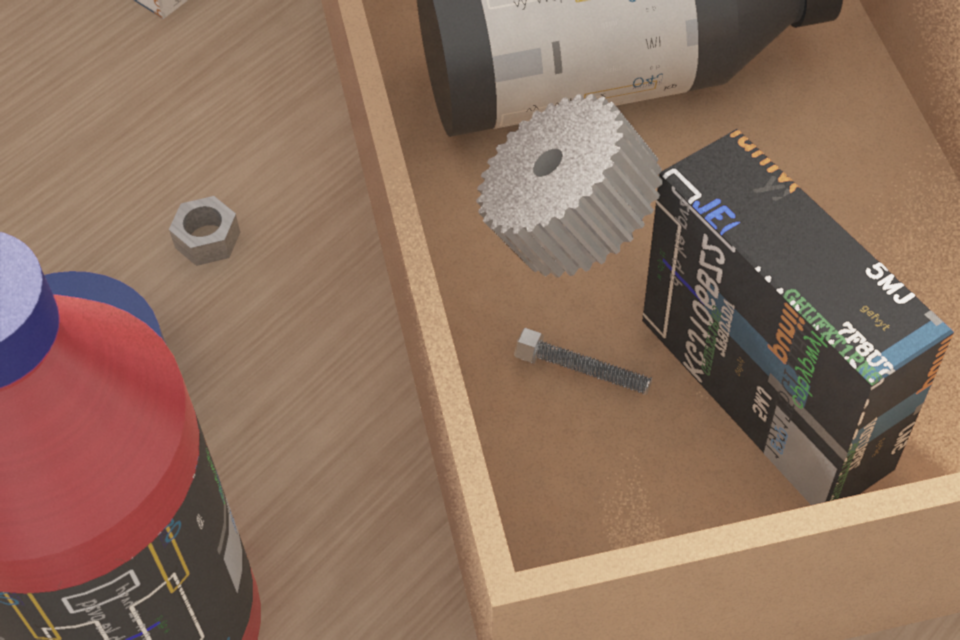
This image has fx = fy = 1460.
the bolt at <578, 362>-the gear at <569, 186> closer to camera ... The gear.
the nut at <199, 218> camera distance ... 486 mm.
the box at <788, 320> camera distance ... 379 mm.
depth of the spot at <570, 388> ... 446 mm.
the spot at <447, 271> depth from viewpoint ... 473 mm.
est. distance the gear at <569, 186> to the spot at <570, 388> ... 83 mm.
